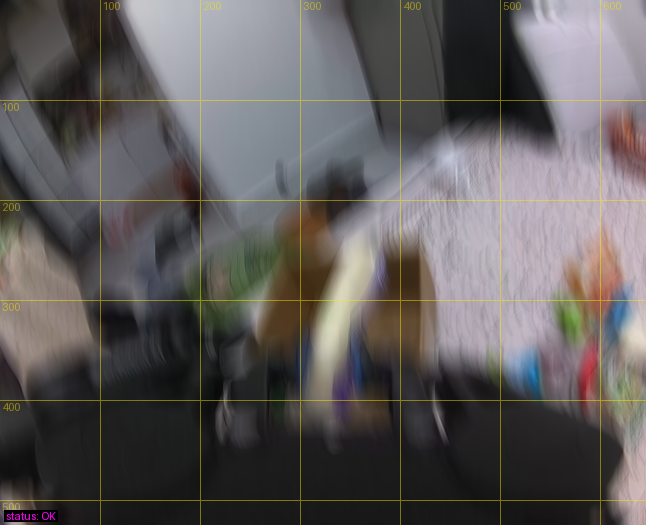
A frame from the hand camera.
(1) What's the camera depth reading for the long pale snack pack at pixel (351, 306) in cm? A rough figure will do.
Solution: 14
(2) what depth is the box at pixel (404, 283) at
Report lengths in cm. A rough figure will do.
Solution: 31
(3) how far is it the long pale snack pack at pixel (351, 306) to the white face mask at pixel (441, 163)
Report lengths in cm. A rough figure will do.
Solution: 39
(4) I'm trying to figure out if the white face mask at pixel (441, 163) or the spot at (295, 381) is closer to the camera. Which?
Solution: spot at (295, 381)
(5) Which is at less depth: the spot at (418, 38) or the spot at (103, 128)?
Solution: spot at (418, 38)
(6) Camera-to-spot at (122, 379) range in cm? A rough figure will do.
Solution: 8
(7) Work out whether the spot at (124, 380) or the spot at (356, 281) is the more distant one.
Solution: spot at (356, 281)
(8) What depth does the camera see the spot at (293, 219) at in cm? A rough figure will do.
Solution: 128
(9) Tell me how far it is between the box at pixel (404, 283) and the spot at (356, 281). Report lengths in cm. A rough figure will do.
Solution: 19
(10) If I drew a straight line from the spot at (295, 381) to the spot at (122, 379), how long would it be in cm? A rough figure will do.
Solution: 6
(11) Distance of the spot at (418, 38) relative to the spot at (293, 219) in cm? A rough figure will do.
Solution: 96
